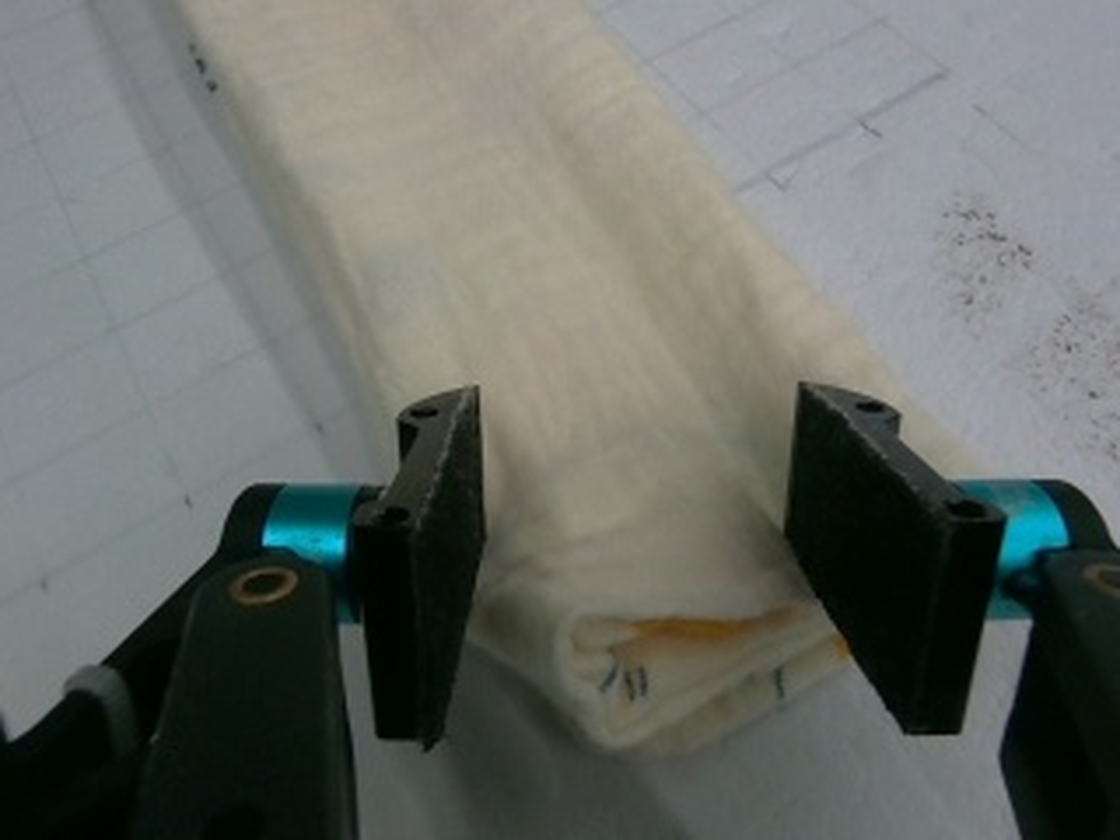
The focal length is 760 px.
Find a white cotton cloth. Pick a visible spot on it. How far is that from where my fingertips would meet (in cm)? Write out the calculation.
Where the fingertips would meet: pixel (619, 463), depth ~ 11.2 cm
White cotton cloth: pixel (547, 267), depth ~ 12.5 cm
Forward = object depth - fingertip depth = 12.5 - 11.2 = 1.3 cm
Right of the fingertips ~ -1.1 cm
Down from the fingertips ~ -3.1 cm
Distance = sqrt(forward**2 + right**2 + down**2) = sqrt(1.3**2 + (-1.1)**2 + (-3.1)**2) = 3.5 cm
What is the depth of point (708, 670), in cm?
9.6
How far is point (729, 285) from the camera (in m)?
0.114
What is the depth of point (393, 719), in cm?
7.0
